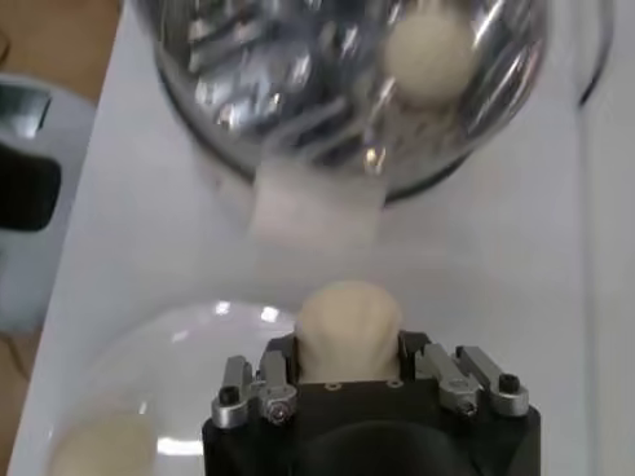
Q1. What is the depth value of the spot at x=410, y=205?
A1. 51.5 centimeters

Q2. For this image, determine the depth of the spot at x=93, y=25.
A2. 129.0 centimeters

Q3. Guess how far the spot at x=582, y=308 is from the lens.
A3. 52.0 centimeters

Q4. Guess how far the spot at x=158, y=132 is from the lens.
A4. 48.1 centimeters

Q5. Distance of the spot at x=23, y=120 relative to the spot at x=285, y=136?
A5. 92.0 centimeters

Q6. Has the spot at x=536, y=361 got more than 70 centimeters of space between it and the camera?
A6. no

